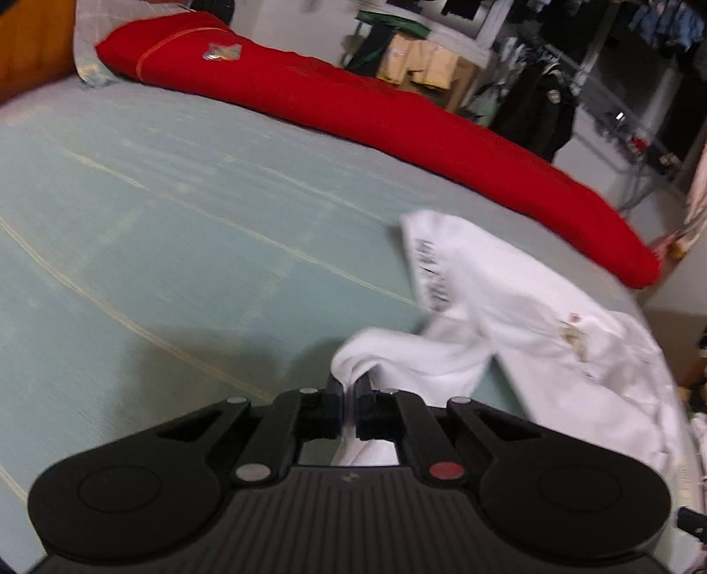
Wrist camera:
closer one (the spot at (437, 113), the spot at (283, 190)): the spot at (283, 190)
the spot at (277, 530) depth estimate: 4.5cm
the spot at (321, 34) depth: 168.7cm
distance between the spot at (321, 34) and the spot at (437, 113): 171.9cm
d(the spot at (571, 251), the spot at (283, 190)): 67.4cm
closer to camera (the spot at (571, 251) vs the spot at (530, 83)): the spot at (571, 251)
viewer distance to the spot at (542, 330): 30.2cm
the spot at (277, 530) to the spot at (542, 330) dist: 33.4cm
